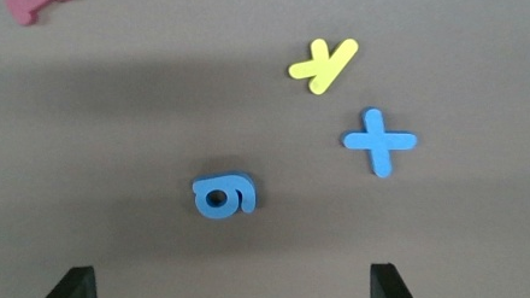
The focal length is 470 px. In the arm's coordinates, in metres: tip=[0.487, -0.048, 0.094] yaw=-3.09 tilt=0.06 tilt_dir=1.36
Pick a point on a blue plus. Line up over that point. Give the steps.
Blue plus: at (376, 140)
Where the gripper would land: (245, 186)
Gap right in the picture ≈ 0.069 m
Gap up in the picture ≈ 0.024 m
Picture right, in the arm's axes = (cos(yaw), sin(yaw)) = (cos(-3.09), sin(-3.09)) = (-0.999, -0.052)
Picture up, in the arm's axes = (-sin(yaw), cos(yaw)) = (0.052, -0.999)
Move = gap right × picture right + gap up × picture up = 0.069 × (-0.999, -0.052) + 0.024 × (0.052, -0.999) = (-0.068, -0.028) m
Target = tip + move = (0.487, -0.048) + (-0.068, -0.028) = (0.419, -0.076) m
Length of the move = √((-0.068)² + (-0.028)²) = 0.074 m
Already lined up (within 0.02 m)? 0.074 ≥ 0.02, so no
